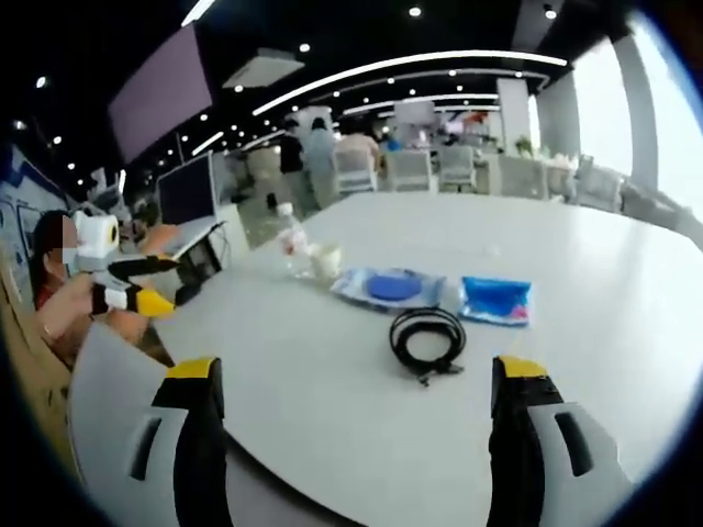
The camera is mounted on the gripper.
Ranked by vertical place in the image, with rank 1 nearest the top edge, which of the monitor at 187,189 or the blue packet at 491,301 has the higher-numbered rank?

the blue packet

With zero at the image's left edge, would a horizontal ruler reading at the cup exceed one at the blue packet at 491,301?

no

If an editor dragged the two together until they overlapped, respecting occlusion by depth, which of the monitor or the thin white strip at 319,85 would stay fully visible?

the monitor

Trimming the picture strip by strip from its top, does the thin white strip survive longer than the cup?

no

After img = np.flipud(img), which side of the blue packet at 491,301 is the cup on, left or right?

left

